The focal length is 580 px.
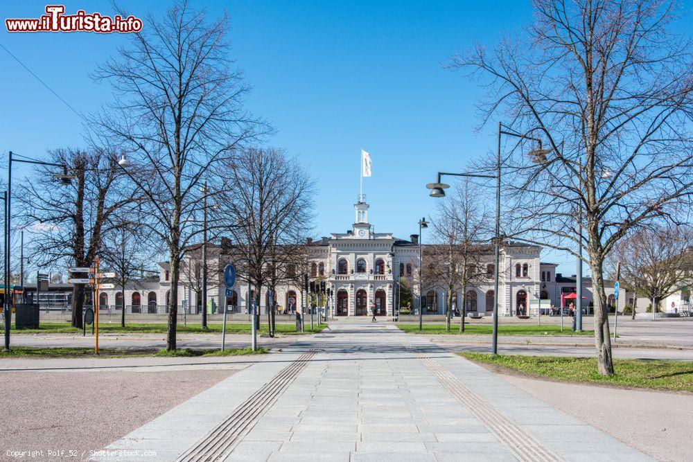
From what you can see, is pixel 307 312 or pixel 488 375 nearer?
pixel 488 375

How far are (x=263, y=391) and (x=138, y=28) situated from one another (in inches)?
512

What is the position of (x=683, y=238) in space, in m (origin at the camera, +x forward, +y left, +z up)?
(13.04, -7.55, -0.17)

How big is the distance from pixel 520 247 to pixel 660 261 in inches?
2175

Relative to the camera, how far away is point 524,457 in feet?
22.0

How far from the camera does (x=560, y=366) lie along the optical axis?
53.5ft

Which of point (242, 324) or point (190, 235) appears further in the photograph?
point (242, 324)

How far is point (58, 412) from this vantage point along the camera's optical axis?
30.4ft

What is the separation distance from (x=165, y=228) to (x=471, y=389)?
39.1 feet

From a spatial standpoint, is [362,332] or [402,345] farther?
[362,332]

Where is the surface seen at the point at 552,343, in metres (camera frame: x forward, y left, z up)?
(27.30, -9.67, -5.27)

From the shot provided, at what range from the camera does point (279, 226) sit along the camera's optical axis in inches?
1251

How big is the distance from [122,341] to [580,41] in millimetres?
23857

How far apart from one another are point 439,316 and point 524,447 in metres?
57.5

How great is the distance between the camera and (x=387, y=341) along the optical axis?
28.5 metres

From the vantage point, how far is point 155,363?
17297mm

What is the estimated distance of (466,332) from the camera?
3556cm

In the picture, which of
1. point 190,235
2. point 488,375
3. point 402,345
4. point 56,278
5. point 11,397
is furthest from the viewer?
point 56,278

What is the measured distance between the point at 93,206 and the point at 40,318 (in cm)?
2470

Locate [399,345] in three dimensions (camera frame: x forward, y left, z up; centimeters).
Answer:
(2509, -229, -496)

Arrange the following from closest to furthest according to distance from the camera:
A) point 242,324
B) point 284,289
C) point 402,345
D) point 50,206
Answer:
1. point 402,345
2. point 50,206
3. point 242,324
4. point 284,289

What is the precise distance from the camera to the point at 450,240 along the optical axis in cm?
3600

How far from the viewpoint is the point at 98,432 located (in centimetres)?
782
